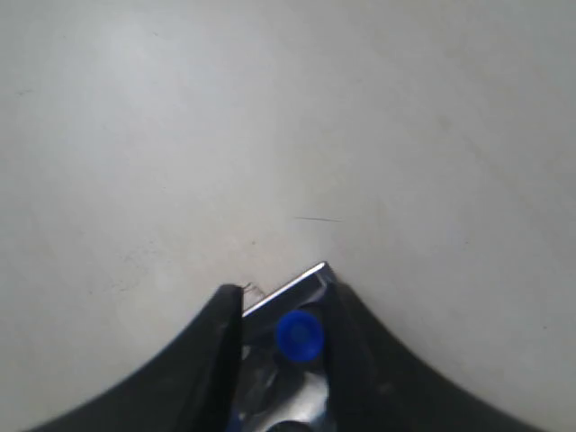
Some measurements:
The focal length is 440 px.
Q: please estimate depth for point x=402, y=310
Roughly is fine.
A: around 23 cm
Q: Give an estimate of the distance between point x=547, y=81 and point x=427, y=316. Roughly is fine.
A: around 15 cm
Q: Camera-to-point x=321, y=22 range? Roughly is fine.
A: around 27 cm
Q: Checking: how far is point x=184, y=347 from my camera right now? Roughly is fine.
A: around 8 cm
Q: Does point x=547, y=81 lie beyond 18 cm of the camera? Write 1 for yes and 0 for no.
A: 1
Q: From this vantage point, how far off is point x=458, y=120? Roughly is fine.
A: around 25 cm
